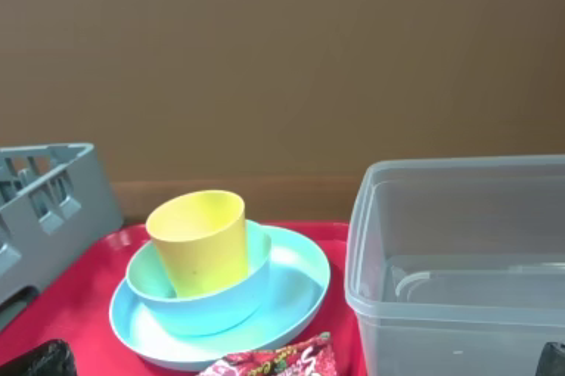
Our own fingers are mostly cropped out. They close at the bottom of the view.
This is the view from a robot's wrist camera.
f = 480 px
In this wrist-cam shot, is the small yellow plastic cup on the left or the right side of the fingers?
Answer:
left
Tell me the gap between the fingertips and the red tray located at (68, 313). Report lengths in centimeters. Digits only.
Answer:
39.3
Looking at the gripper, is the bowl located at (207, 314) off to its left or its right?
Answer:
left
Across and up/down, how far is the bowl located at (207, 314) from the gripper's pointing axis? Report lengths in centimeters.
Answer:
7.2 left, then 15.5 down
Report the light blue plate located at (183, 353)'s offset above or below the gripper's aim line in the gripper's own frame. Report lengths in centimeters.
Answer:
18.2 down
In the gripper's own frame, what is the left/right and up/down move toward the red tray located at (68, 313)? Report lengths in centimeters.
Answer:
21.1 left, then 20.3 down
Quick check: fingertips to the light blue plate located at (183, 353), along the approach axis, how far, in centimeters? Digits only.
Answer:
19.4
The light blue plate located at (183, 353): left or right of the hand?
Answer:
left
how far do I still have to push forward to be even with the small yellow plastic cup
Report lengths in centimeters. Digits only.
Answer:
21.7
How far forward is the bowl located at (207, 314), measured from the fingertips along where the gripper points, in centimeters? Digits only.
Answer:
20.5
